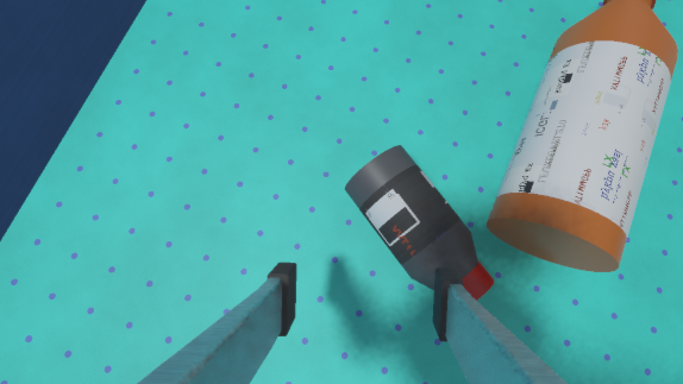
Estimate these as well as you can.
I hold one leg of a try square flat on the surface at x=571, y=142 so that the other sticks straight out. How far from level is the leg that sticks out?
60 degrees
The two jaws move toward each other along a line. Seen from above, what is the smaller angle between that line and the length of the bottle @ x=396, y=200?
51 degrees
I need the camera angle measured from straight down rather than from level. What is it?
14 degrees
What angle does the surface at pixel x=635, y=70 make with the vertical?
89 degrees
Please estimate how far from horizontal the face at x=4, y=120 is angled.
90 degrees
